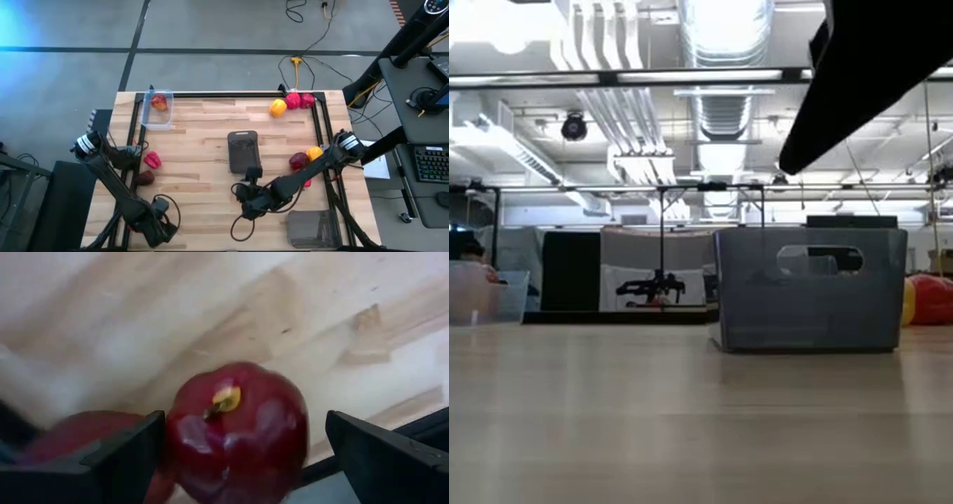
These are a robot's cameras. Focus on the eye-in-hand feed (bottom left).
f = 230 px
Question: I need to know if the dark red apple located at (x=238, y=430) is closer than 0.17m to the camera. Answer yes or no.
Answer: Yes

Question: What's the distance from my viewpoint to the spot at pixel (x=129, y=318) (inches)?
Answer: Close to 4.8in.

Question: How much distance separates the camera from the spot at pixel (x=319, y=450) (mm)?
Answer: Around 175mm.

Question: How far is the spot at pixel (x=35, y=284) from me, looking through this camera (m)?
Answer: I'd estimate 0.111m.

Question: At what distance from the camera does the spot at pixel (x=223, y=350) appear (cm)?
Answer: The depth is 13.2cm.

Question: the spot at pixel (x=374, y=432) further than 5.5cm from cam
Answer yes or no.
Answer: Yes

